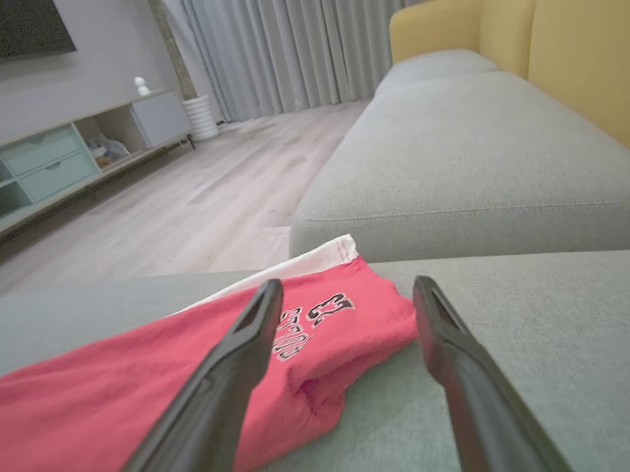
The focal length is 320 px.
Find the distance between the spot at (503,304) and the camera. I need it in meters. 0.218 m
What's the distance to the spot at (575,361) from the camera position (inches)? 6.4 in
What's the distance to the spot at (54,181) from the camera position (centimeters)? 188.4 cm
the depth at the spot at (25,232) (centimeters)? 200.3 cm
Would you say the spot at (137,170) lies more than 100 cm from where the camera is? yes
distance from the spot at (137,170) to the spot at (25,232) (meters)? 0.920 m
